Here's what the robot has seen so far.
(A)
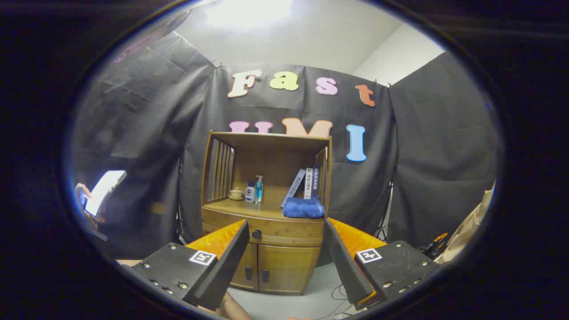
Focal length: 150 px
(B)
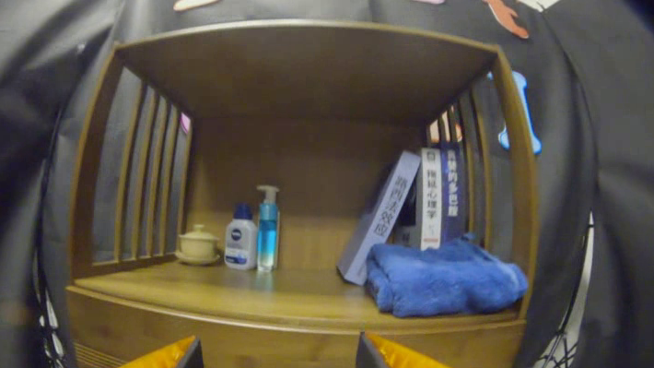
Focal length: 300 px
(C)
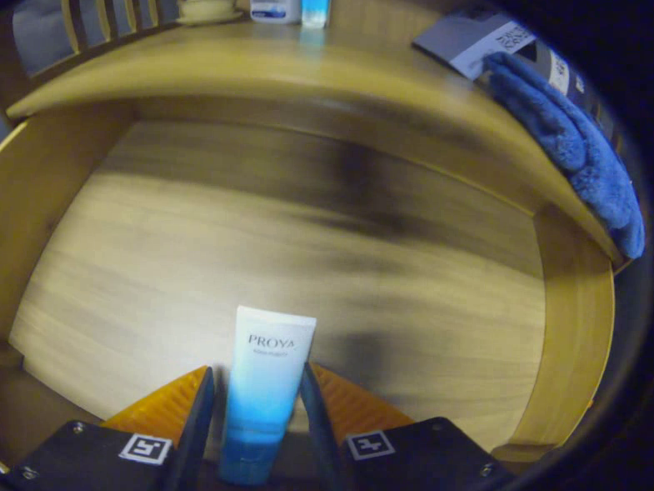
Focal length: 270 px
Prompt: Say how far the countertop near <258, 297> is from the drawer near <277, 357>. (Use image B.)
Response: 4.1 inches.

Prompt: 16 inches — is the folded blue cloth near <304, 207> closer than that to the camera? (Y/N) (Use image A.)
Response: N.

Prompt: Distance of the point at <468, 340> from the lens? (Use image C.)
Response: 7.4 inches.

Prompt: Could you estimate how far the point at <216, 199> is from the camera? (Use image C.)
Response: 7.8 inches.

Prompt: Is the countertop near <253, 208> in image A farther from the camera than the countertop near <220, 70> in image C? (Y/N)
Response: Y.

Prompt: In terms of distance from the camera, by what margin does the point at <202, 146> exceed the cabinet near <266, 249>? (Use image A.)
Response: 14.8 inches.

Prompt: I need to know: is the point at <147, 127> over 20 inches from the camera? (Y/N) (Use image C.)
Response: N.

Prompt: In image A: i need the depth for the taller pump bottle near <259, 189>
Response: 33.9 inches.

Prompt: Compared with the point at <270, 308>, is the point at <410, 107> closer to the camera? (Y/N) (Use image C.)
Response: Y.

